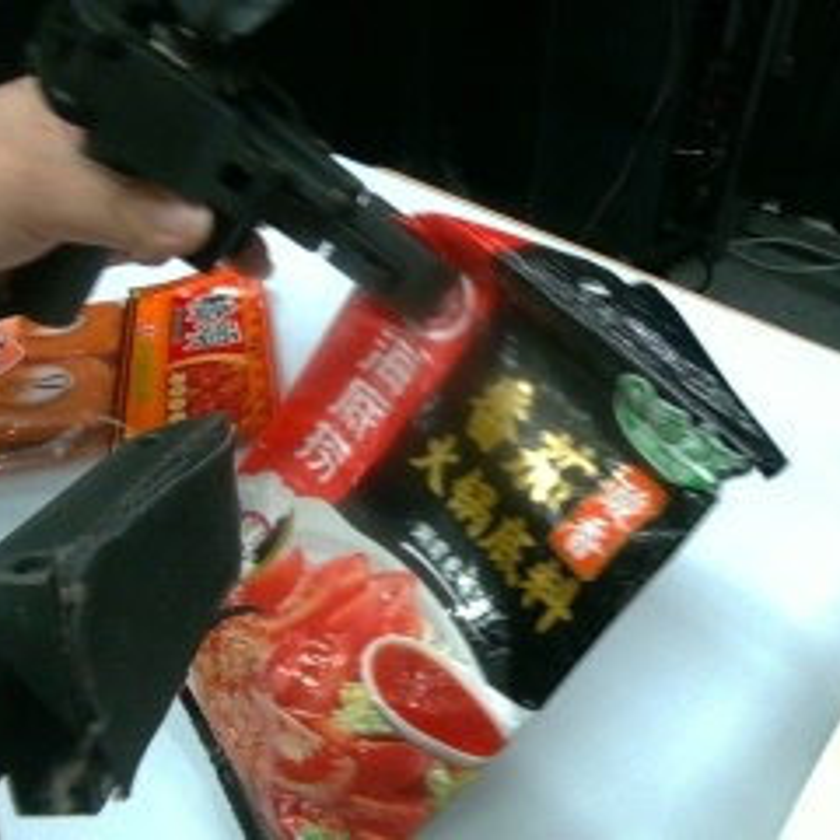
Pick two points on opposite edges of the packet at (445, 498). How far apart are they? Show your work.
Actual size ≈ 20.3 cm
Endpoints: (207, 740), (653, 289)
Size in pixels = √((653 - 207)² + (740 - 289)²) = 634 px
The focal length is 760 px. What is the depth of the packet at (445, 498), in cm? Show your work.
Depth = focal length × actual size / size in pixels = 760 × 20.3 / 634 = 24.3 cm
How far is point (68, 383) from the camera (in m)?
0.406
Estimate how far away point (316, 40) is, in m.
1.495
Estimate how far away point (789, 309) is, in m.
1.849
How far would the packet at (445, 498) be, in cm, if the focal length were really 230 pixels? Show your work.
Depth = focal length × actual size / size in pixels = 230 × 20.3 / 634 = 7.4 cm
